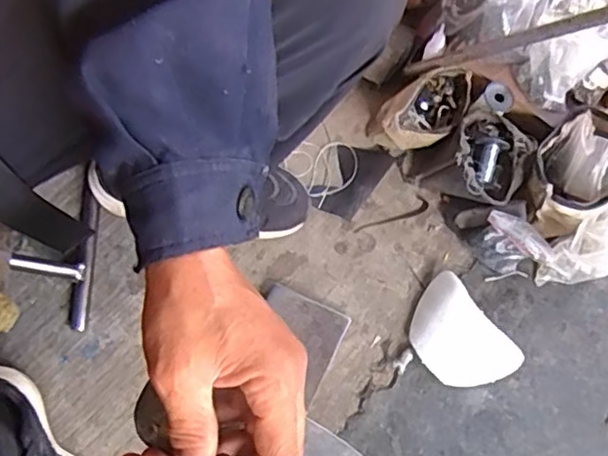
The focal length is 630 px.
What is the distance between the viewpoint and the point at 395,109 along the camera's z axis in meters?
0.737

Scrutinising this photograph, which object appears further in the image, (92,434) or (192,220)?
(92,434)

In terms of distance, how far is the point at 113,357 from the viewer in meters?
0.706

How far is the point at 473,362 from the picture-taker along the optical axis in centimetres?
70.0

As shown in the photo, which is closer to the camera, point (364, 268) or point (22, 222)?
point (22, 222)

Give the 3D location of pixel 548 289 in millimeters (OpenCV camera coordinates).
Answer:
(281, 71, 725)

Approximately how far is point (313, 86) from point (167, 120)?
12.3 centimetres

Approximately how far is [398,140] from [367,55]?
0.332 m

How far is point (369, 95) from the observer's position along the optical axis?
773 millimetres

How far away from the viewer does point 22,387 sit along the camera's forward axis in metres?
0.669

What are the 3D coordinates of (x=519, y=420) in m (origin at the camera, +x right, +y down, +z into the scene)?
(0.238, 0.212, 0.696)

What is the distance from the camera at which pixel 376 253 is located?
74.7cm

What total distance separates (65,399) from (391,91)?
1.686 ft

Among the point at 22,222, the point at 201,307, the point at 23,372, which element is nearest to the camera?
the point at 201,307

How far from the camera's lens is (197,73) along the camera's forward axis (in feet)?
1.048

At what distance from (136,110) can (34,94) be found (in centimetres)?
10.6

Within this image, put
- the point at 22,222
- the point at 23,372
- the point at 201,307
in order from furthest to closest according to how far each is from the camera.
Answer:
the point at 23,372 > the point at 22,222 > the point at 201,307

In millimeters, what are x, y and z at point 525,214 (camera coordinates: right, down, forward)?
(248, -15, 705)

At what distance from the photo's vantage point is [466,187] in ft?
2.332

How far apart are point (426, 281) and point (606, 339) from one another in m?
0.211

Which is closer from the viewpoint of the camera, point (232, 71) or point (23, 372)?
point (232, 71)

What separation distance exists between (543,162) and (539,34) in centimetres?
14.5

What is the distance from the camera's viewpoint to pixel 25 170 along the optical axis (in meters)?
0.404
